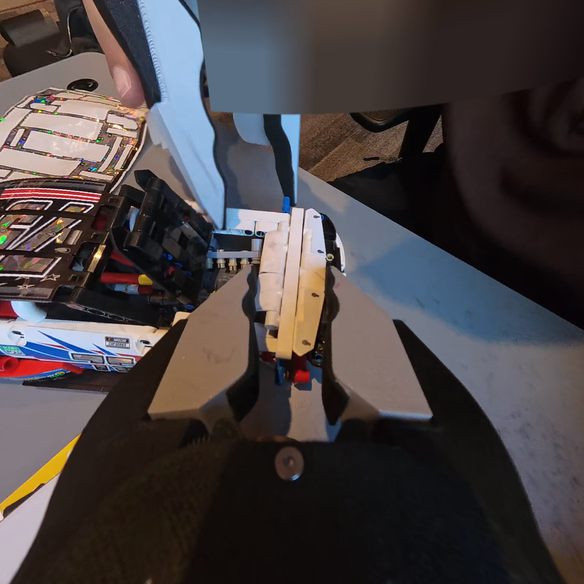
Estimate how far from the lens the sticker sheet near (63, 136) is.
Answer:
249 mm
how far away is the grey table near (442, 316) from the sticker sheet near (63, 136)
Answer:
395 mm
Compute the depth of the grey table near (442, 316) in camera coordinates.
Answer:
186 mm
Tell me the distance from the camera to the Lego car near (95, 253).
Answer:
120 mm
